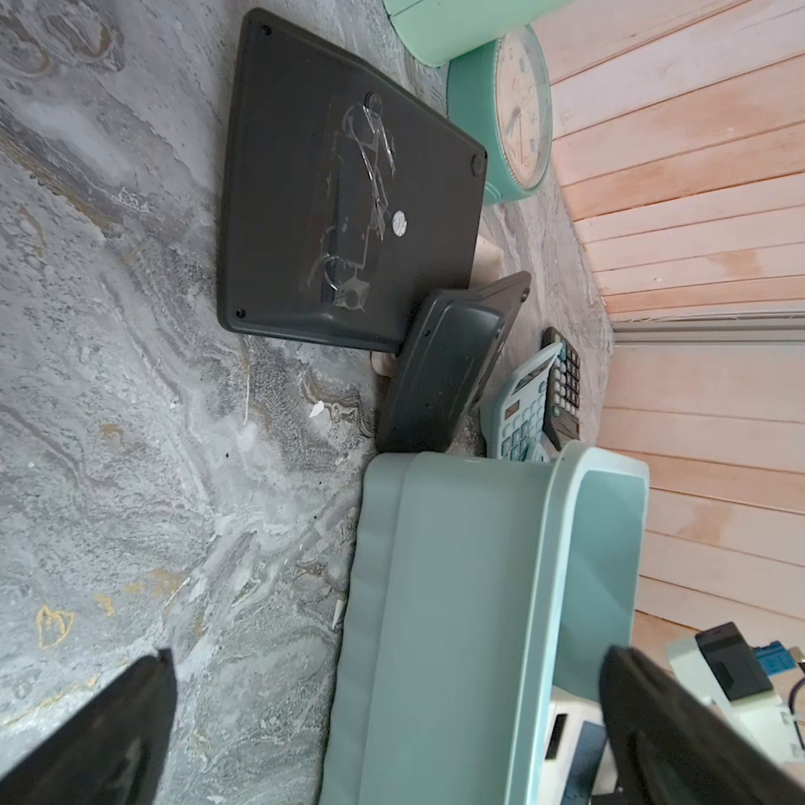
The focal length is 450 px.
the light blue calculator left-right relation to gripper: Right
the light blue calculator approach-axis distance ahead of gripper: 0.321 m
